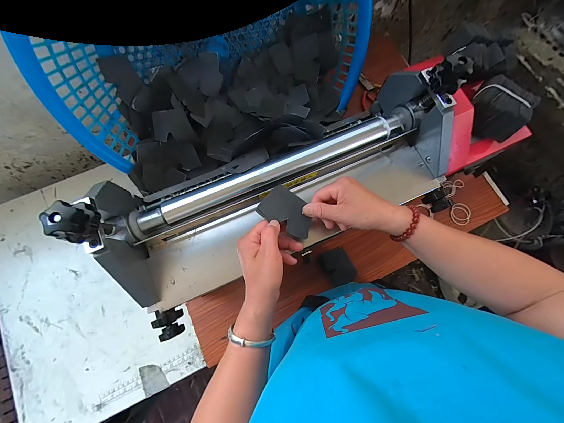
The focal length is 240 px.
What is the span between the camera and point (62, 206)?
0.846ft

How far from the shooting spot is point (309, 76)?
53.0cm

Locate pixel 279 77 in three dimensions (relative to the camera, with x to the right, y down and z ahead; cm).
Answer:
(-0.6, -29.1, 52.7)

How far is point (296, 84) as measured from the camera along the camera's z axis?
0.542 metres

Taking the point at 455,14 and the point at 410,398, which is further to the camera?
the point at 455,14

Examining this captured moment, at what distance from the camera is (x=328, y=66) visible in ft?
1.706

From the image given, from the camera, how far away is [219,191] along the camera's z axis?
379 millimetres

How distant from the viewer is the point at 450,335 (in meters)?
0.188

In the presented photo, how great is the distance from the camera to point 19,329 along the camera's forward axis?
521mm

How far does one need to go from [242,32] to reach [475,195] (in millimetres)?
670

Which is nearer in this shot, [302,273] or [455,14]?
[302,273]

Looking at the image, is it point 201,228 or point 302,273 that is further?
point 302,273

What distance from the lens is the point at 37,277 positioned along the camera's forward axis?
21.60 inches

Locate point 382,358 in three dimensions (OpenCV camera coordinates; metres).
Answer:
(0.075, 0.110, 0.181)

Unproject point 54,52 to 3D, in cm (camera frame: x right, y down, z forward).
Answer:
(-32.3, -22.6, 34.3)

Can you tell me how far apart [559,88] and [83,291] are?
1239 millimetres

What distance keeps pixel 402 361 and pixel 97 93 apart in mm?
582

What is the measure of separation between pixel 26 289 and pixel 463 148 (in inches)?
37.25

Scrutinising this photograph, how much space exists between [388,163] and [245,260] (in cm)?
30.1

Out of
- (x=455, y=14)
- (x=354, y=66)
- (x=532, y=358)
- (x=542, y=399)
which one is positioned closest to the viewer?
(x=542, y=399)

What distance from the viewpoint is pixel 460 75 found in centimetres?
33.0

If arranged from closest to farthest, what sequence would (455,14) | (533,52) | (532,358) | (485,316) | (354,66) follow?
(532,358)
(485,316)
(354,66)
(533,52)
(455,14)

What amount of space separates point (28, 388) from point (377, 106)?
915mm
